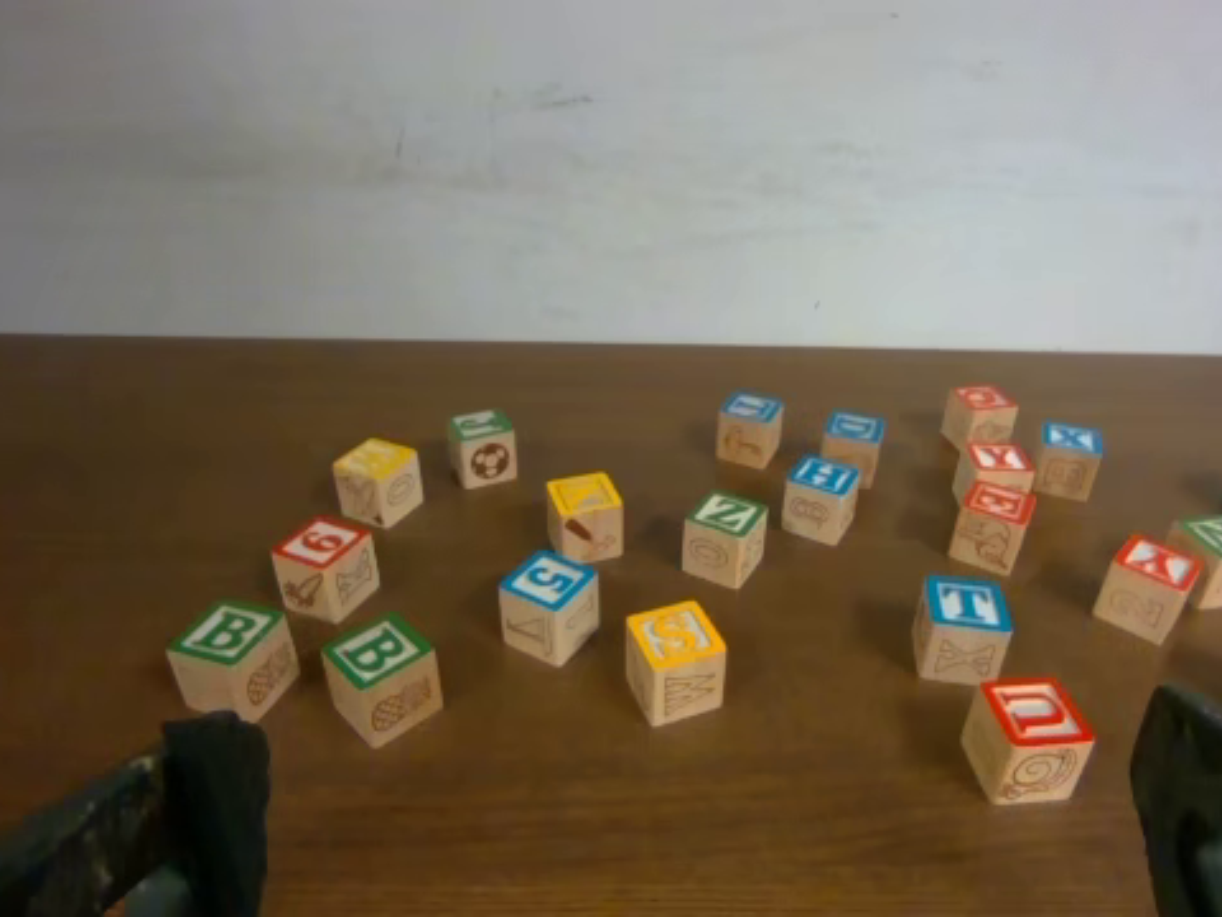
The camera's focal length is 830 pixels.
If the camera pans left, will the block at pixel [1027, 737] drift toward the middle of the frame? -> no
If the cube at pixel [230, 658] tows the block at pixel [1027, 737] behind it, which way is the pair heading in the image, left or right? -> left
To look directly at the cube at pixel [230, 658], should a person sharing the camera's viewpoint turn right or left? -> left
